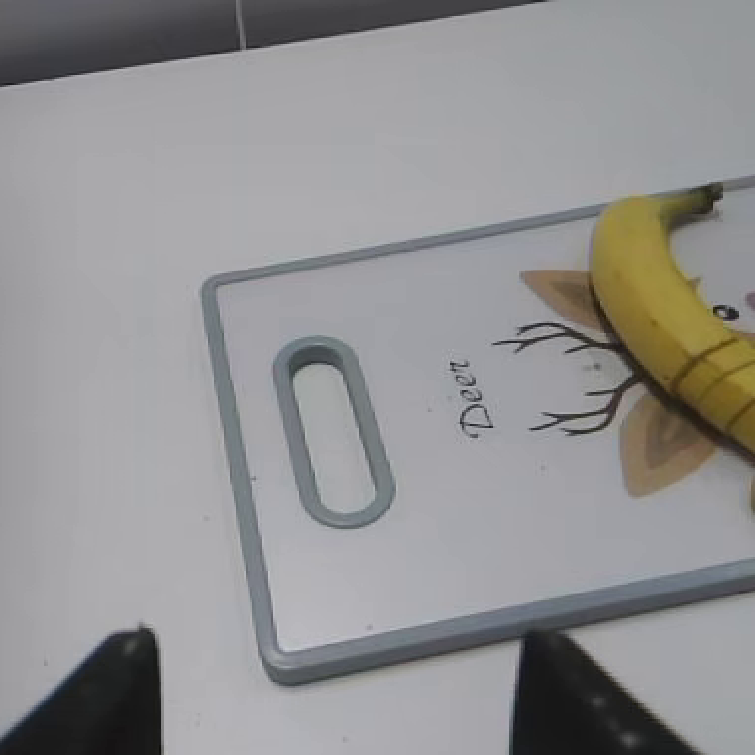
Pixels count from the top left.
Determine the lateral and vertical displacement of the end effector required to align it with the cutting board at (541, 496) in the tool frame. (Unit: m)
right by 0.087 m, down by 0.087 m

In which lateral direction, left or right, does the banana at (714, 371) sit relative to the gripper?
right

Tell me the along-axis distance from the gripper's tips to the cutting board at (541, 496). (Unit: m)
roughly 0.266 m

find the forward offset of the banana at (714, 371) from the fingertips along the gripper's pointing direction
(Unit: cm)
roughly 27.8 cm

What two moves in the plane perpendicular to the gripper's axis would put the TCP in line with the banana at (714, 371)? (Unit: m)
right by 0.155 m, down by 0.038 m

